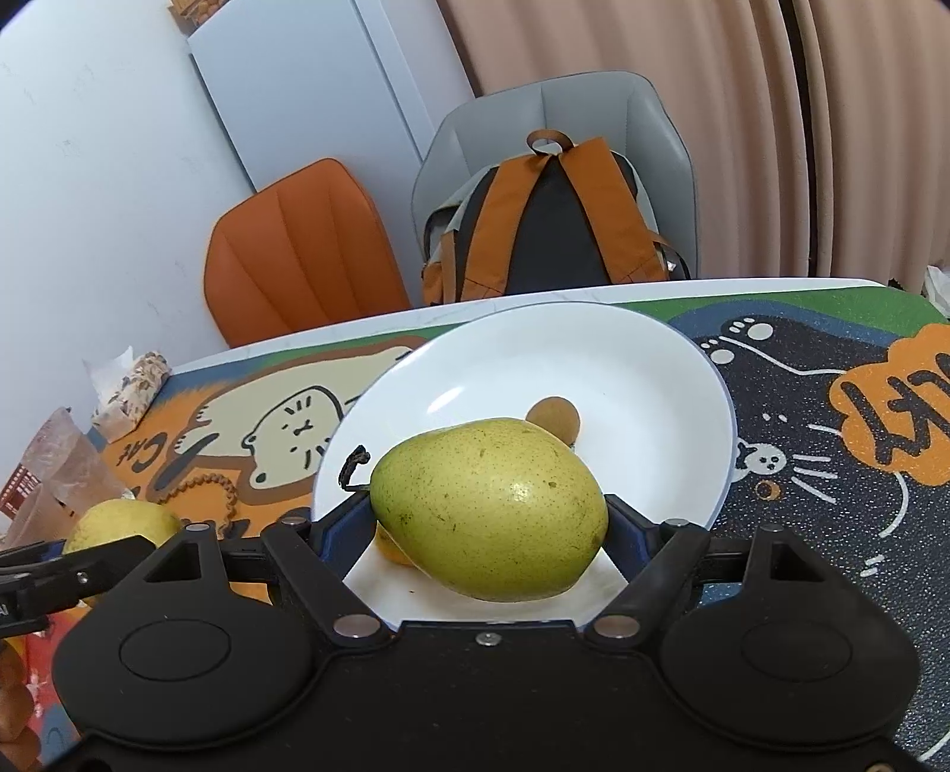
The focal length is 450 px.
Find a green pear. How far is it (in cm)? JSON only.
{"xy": [493, 505], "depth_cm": 10.9}
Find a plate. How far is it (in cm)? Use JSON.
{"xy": [654, 405], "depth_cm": 21.1}
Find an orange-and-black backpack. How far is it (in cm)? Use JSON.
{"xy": [542, 221], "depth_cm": 55.3}
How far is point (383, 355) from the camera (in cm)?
37.3
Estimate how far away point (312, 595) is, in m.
0.063
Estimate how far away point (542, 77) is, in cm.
105.2
